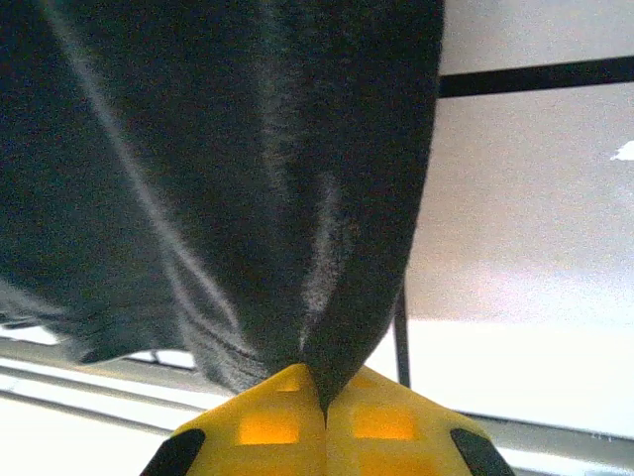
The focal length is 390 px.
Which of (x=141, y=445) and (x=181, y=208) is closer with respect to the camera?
(x=181, y=208)

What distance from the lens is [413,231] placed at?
8.4 cm

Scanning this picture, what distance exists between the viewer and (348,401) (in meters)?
0.07

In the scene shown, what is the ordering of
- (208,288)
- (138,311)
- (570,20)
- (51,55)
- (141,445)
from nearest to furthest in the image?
(570,20)
(51,55)
(208,288)
(138,311)
(141,445)

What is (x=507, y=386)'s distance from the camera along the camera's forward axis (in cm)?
11.1

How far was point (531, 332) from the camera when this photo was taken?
9.7cm

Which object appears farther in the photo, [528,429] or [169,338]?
[169,338]

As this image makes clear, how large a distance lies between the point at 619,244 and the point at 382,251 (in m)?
0.05

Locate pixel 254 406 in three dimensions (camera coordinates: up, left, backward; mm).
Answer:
(-30, 11, -71)

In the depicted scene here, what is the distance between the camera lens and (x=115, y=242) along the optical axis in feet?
0.39

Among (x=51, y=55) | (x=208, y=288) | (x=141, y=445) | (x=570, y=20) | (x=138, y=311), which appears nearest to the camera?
(x=570, y=20)

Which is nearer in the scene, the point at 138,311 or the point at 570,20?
the point at 570,20

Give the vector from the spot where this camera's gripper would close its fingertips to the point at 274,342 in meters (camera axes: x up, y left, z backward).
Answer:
(0.007, 0.014, -0.015)

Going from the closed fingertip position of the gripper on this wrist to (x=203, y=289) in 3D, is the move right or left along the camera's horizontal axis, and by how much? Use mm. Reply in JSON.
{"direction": "left", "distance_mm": 35}

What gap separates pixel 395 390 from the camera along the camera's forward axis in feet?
0.25

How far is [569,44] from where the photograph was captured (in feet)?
0.20

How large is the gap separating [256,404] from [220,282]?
39 millimetres

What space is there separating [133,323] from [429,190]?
0.387 ft

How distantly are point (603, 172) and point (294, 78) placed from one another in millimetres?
58

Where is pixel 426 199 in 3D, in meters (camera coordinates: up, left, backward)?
(0.009, -0.023, -0.083)

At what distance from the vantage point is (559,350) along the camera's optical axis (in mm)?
97

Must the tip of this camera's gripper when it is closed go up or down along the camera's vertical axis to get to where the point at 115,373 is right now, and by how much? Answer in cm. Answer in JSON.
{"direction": "down", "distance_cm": 2.6}

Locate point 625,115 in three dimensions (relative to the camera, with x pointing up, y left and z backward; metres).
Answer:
(0.021, -0.051, -0.064)

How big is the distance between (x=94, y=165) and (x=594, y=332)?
0.13m

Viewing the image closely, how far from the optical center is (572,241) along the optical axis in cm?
7.9

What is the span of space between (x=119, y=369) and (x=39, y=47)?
0.448ft

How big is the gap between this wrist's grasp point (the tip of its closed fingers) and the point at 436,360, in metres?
0.04
